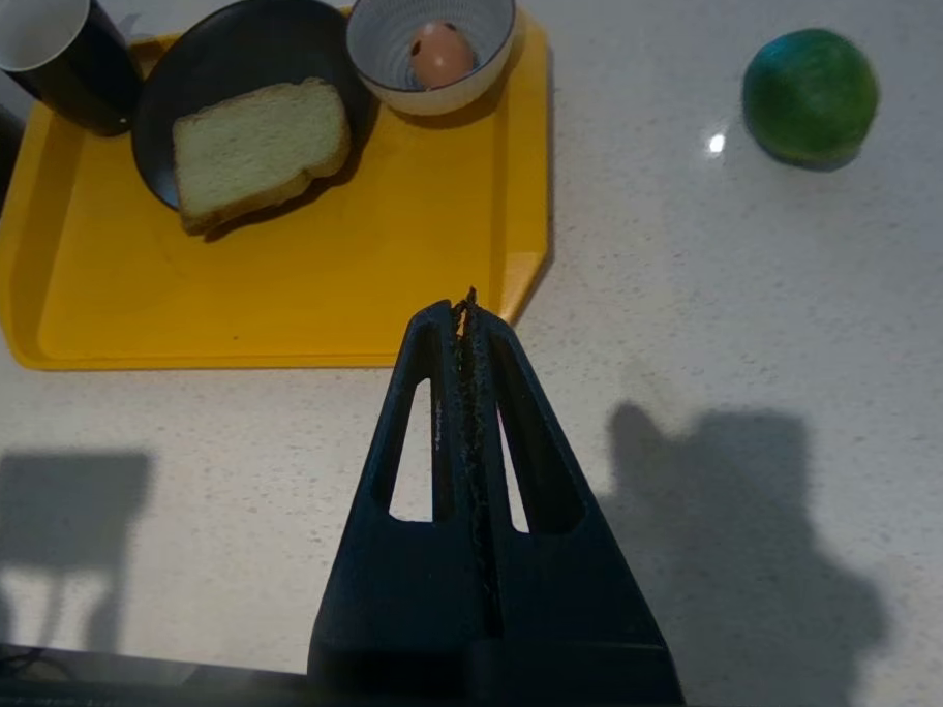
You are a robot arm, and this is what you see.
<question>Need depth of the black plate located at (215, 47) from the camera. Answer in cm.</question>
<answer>Estimated at 54.6 cm.</answer>
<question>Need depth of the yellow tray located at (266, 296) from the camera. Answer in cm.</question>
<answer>Estimated at 48.4 cm.</answer>
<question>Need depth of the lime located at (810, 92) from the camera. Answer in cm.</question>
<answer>Estimated at 37.5 cm.</answer>
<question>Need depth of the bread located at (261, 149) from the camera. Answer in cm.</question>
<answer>Estimated at 48.4 cm.</answer>
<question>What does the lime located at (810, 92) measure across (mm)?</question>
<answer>It measures about 74 mm.</answer>
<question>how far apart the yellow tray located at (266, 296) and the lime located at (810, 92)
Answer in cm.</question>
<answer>~36.3 cm</answer>
